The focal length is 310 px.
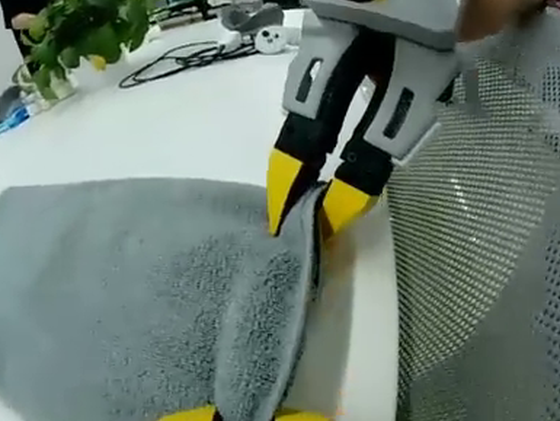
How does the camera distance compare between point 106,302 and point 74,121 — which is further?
point 74,121

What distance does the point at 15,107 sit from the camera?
0.604m

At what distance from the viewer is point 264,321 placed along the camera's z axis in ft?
0.411

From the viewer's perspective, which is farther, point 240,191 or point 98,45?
point 98,45

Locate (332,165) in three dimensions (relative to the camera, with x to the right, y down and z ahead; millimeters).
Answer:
(42, -37, 247)

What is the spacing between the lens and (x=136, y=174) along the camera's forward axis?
10.54 inches

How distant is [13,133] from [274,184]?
81.8 cm

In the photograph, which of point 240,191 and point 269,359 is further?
point 240,191

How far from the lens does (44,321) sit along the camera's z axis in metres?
0.134

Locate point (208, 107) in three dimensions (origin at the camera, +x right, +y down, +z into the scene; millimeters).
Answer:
(-86, -133, 369)

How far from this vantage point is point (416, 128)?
0.135 m

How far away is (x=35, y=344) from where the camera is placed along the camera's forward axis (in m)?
0.122

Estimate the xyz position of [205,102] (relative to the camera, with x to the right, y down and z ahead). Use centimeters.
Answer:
(-9.4, -14.5, 38.4)

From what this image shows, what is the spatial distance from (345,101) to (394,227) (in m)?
0.084

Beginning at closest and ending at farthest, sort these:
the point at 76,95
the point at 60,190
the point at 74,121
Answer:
the point at 60,190, the point at 74,121, the point at 76,95

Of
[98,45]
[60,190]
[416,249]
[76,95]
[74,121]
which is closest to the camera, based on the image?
[416,249]

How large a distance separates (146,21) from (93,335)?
2.206 ft

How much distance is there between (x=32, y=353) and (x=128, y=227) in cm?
10.3

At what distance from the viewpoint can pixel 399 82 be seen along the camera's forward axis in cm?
13.6

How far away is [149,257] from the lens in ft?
0.558

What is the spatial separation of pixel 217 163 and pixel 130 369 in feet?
0.605

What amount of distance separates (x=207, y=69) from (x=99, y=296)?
1.629 feet

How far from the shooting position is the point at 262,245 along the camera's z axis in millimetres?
173
